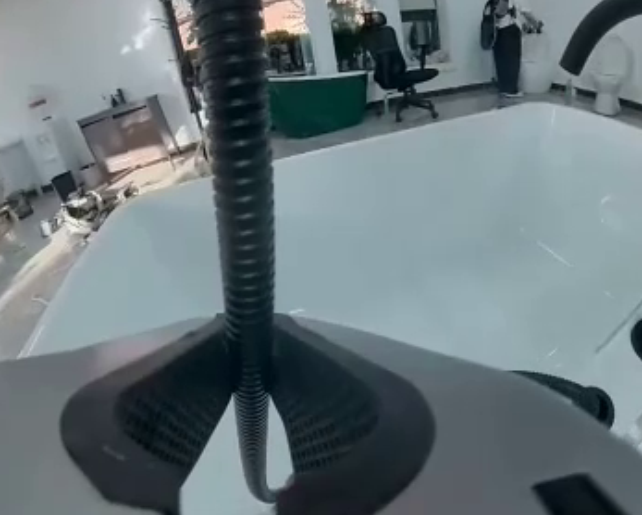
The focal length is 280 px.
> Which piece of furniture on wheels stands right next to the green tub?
Chair
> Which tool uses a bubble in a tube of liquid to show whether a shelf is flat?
A spirit level
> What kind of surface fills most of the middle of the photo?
A smooth, glossy white surface
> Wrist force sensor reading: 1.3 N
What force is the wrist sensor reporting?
The wrist sensor is reporting a force of 1.3 N.
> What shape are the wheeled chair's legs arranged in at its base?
A star shape
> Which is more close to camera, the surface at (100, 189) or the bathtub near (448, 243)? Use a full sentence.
Between the surface at (100, 189) and the bathtub near (448, 243), the one that comes first in depth is the bathtub near (448, 243).
